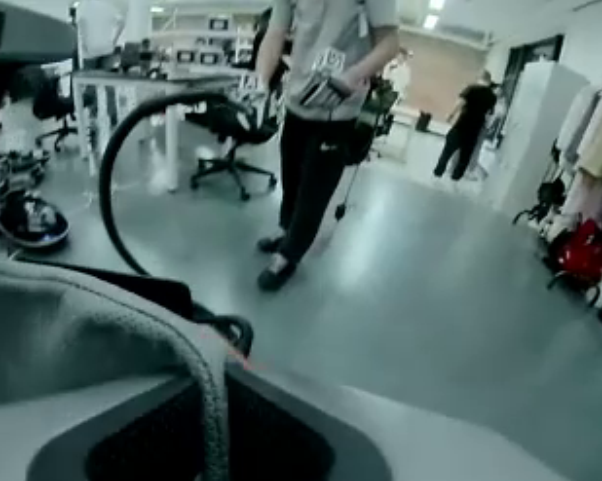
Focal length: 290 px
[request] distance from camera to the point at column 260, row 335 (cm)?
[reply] Around 105.1cm
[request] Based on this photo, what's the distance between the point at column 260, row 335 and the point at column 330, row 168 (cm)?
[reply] Around 69.3cm
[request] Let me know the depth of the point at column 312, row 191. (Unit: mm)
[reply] Around 1190mm
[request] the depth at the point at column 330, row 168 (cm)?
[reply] Around 115.1cm
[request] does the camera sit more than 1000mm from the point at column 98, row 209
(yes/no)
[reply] Yes
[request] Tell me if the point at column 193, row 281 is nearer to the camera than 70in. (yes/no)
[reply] Yes
